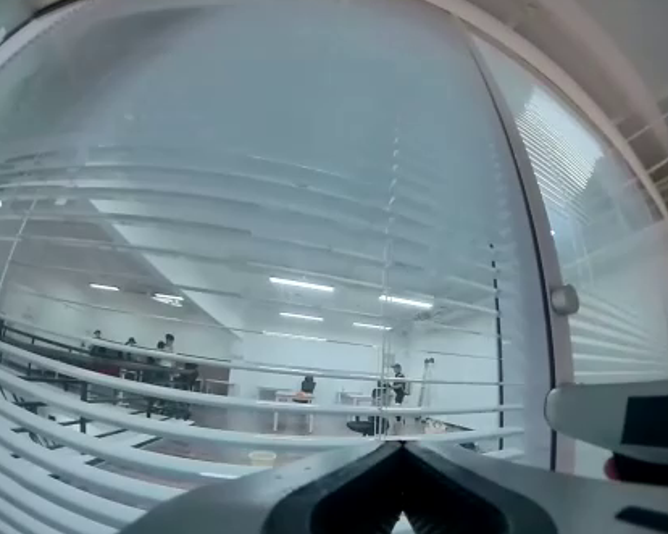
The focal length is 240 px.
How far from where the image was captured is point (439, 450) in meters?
0.072

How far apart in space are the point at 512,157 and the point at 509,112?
130 mm

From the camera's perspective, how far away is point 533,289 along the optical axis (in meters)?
0.191

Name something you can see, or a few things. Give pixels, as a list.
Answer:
- blinds [200, 387]

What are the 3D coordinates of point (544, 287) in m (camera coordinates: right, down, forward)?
(0.202, 0.012, 0.181)

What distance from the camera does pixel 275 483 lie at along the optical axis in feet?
0.192

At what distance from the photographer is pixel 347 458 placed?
0.072m

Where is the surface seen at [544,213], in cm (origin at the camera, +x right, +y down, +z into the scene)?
(23.8, -7.6, 22.1)

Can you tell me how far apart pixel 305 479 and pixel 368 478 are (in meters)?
0.022

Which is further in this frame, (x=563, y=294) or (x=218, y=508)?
(x=563, y=294)

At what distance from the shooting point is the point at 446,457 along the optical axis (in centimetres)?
6.6

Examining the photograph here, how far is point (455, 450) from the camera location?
7.0cm

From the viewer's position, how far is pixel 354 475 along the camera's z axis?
61mm

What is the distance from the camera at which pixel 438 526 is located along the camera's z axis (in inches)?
1.98

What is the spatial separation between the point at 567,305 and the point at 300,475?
0.827ft

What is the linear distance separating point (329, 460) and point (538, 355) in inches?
8.37
